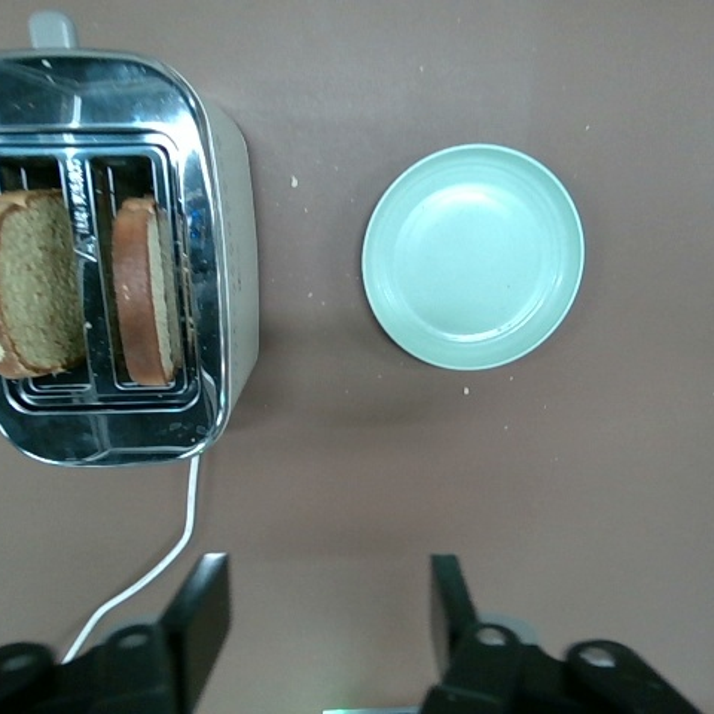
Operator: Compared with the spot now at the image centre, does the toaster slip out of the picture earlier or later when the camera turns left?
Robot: later
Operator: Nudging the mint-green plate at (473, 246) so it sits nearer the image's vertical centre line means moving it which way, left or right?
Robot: left
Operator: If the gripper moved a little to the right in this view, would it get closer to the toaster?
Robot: no
